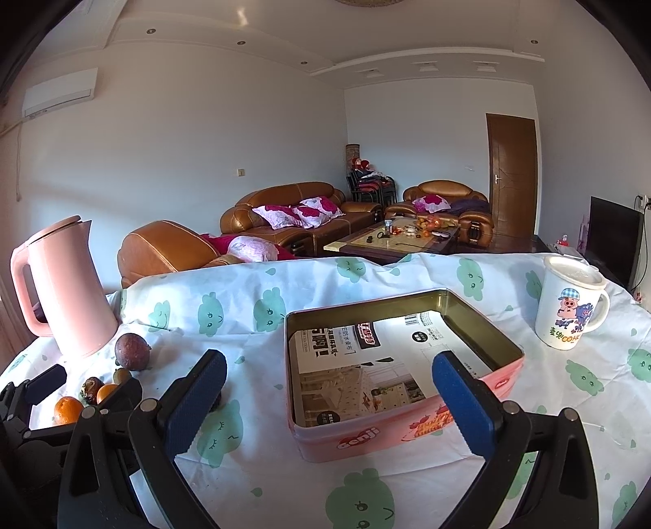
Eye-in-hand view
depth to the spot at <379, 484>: 0.4 feet
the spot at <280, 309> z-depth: 1.1 feet
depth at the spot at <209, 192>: 7.7 feet
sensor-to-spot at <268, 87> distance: 8.4 feet
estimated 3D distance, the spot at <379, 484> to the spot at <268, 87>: 12.4 feet
